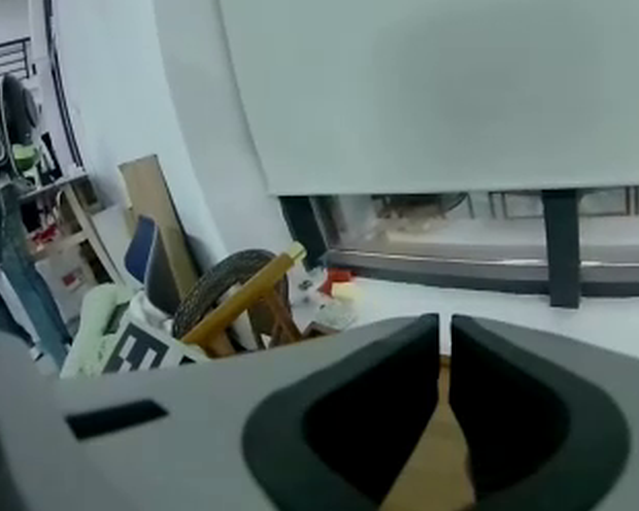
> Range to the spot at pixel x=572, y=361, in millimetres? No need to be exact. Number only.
64
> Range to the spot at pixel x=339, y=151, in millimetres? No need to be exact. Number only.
796
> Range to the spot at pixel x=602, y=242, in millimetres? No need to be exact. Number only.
674
